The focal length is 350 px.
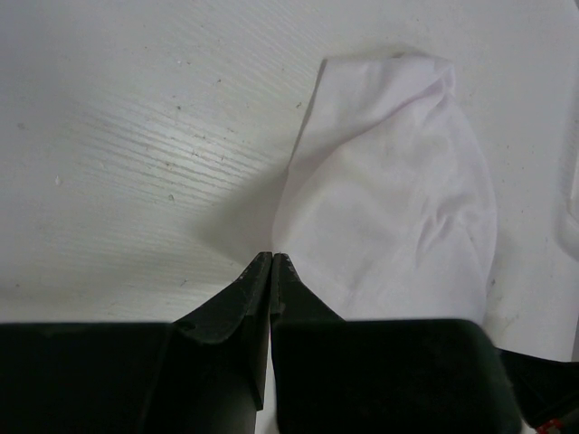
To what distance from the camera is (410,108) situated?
0.882 feet

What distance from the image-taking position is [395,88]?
0.261m

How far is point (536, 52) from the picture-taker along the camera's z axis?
0.431m

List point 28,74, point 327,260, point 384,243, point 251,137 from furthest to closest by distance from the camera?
point 384,243, point 327,260, point 251,137, point 28,74

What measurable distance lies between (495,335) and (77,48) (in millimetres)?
494

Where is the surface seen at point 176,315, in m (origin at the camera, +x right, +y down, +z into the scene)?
(-0.056, 0.049, 0.187)

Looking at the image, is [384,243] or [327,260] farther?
[384,243]

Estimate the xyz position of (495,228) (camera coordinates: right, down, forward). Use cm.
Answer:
(22.0, 0.6, 36.1)

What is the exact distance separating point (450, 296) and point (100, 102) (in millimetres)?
319

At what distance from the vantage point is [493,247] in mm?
366

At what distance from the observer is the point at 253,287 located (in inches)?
3.98

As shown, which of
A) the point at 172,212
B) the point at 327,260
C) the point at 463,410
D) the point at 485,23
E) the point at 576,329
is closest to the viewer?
the point at 463,410

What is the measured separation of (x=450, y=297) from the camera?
1.076 ft

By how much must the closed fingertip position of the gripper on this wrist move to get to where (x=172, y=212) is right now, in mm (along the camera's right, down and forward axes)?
(-52, -21, 31)

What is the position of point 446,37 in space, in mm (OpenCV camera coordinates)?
(147, -166, 313)

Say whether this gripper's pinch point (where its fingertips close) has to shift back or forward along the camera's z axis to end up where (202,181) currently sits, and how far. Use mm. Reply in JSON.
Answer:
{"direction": "forward", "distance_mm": 40}

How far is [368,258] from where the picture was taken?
255mm

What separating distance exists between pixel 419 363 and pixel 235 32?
0.204m

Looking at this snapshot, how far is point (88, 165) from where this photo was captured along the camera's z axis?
6.18 inches

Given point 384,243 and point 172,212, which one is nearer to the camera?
point 172,212

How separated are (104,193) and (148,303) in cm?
5.9

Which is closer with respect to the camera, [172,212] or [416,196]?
[172,212]

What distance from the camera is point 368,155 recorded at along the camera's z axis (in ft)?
0.810

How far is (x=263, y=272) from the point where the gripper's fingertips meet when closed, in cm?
3.4

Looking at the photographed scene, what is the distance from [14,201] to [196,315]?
112 millimetres

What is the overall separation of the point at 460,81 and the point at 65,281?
357mm

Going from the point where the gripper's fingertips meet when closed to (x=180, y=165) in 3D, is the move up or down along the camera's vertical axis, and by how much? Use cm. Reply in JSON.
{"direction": "up", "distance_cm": 4.6}
